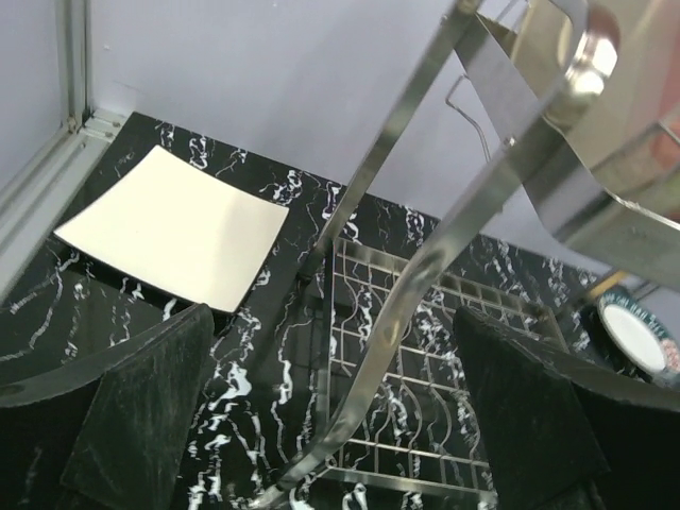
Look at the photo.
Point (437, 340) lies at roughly 60.2 centimeters from the camera.
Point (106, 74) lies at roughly 60.8 centimeters from the camera.
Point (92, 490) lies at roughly 7.5 centimeters from the camera.
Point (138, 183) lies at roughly 53.7 centimeters from the camera.
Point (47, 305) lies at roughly 41.0 centimeters from the camera.
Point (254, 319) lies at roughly 49.9 centimeters from the camera.
